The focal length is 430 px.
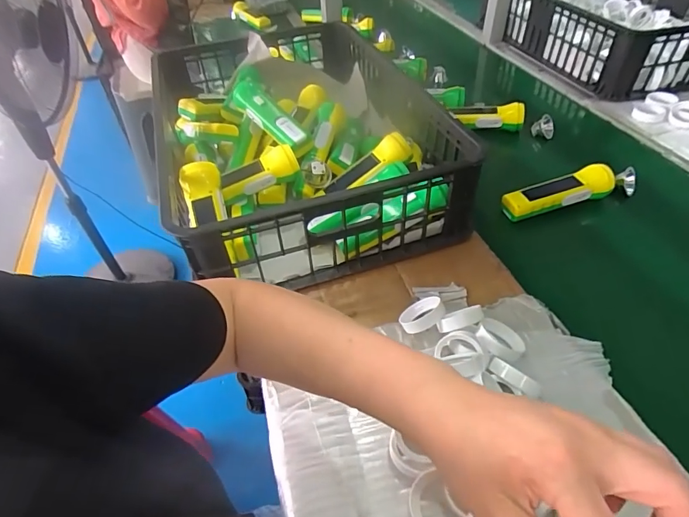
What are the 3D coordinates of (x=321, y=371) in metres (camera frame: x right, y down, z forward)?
(-0.016, 0.080, 0.306)

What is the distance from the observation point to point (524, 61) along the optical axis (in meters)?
1.057

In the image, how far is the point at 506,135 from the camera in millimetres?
826

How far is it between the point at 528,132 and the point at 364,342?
68.0 centimetres

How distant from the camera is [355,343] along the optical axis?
30.2cm

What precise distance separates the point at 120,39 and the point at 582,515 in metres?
1.933

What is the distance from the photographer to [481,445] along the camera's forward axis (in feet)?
0.729

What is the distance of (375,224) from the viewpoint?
535mm

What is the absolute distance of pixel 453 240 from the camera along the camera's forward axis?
0.619 meters

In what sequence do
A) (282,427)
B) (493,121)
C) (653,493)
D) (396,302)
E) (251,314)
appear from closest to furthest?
(653,493)
(251,314)
(282,427)
(396,302)
(493,121)

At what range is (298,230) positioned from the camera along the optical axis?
0.622 m

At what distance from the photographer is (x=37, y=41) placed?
3.079ft

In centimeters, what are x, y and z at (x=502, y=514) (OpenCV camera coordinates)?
(7.9, 12.9, 21.7)

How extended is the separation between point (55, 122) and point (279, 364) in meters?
1.116

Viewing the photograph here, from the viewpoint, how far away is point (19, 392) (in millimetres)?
203

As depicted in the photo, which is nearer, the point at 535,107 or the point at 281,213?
the point at 281,213

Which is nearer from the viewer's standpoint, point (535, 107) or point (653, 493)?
point (653, 493)

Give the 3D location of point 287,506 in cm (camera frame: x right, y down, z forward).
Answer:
(-5.1, 22.3, 38.6)

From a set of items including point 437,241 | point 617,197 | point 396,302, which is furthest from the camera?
point 617,197

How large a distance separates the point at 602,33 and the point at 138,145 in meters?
1.692

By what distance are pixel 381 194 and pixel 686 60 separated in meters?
0.809

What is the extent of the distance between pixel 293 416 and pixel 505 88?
44.52 inches

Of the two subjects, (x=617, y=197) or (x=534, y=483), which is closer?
(x=534, y=483)
